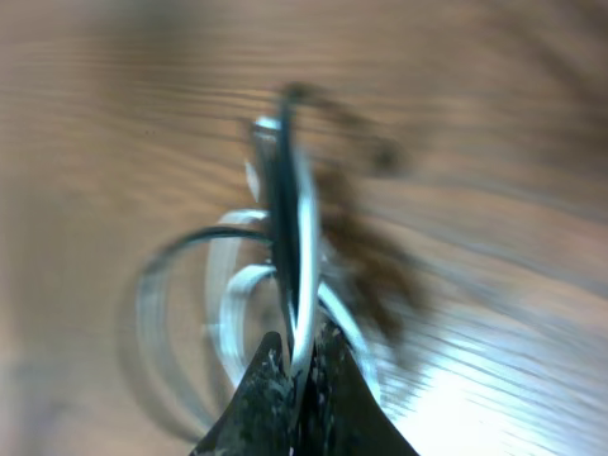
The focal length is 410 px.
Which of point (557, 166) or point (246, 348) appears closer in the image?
point (557, 166)

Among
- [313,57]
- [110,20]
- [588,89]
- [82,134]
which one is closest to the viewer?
[588,89]

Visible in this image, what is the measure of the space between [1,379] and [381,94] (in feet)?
1.71

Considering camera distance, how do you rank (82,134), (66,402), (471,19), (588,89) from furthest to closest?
1. (66,402)
2. (82,134)
3. (471,19)
4. (588,89)

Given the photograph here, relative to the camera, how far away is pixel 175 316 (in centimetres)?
27.9

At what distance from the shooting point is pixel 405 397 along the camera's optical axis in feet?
0.62

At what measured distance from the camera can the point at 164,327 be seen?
0.29 metres

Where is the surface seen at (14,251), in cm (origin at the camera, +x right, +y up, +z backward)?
(-31.2, -2.5, -43.1)

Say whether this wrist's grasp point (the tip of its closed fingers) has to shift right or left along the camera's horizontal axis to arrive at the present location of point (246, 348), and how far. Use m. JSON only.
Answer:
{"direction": "left", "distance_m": 0.031}

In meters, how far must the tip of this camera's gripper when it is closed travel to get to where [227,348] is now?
0.17

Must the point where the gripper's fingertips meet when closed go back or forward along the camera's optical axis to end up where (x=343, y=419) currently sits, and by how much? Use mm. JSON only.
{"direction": "back", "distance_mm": 35}

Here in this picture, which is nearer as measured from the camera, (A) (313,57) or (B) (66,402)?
(A) (313,57)

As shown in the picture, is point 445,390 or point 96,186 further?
point 96,186

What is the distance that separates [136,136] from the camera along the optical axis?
0.991 ft

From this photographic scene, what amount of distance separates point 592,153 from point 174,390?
0.27 metres

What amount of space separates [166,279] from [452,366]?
194mm

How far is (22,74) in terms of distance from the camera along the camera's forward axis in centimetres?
41.5

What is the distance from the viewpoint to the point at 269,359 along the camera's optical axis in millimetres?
78

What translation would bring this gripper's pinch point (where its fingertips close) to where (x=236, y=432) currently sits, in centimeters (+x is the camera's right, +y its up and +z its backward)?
(-0.6, 0.6, 3.9)

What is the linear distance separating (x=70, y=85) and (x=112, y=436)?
0.994ft

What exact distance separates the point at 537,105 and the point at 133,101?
0.873 ft

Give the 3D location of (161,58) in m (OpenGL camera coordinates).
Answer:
(-0.100, 0.119, -0.284)

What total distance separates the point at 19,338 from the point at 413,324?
435 mm

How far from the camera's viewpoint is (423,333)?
183 mm

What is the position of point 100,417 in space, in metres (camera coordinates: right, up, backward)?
(-0.170, -0.158, -0.337)

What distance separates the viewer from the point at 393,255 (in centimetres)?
19.1

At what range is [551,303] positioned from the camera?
15.6 cm
